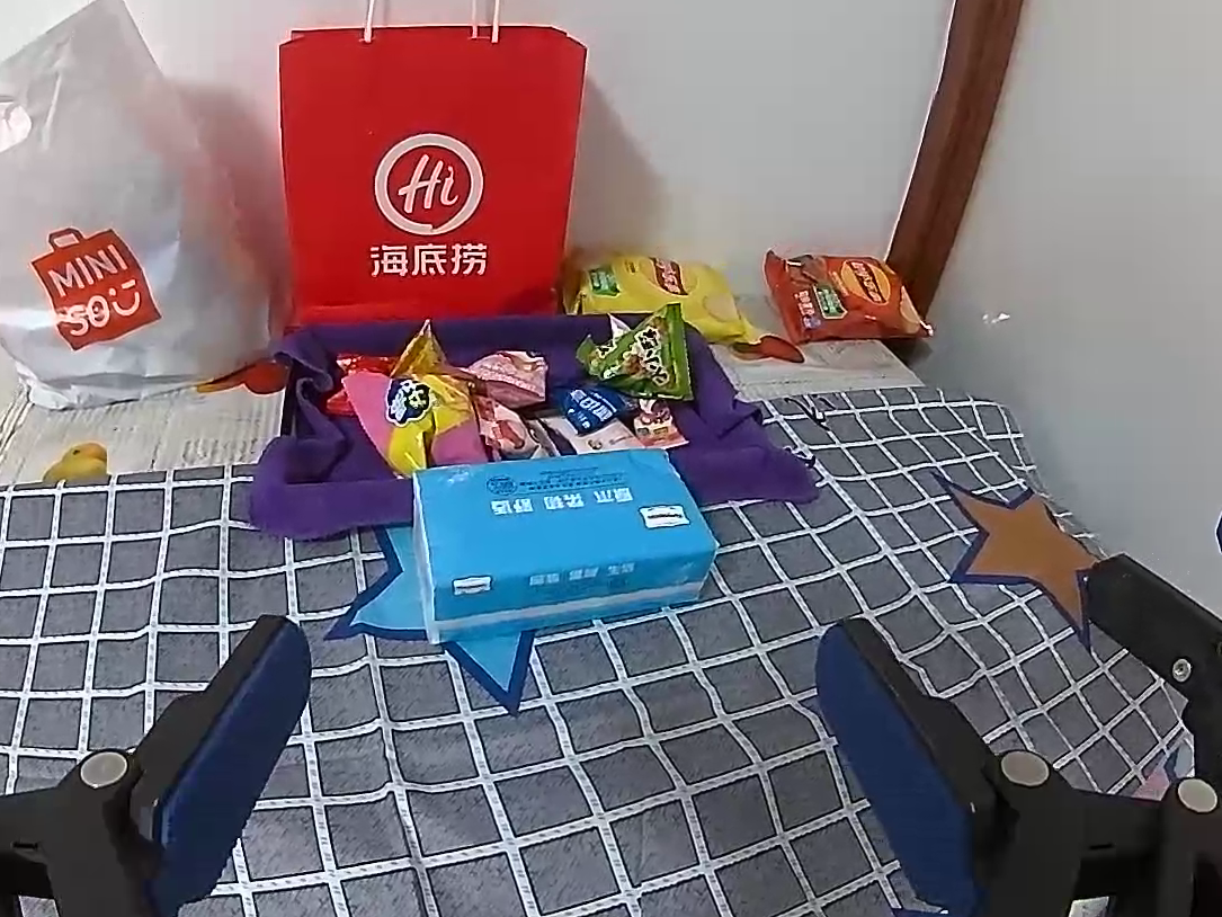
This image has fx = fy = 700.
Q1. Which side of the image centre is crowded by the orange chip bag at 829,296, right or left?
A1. Right

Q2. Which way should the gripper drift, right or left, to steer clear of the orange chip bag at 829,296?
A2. Left

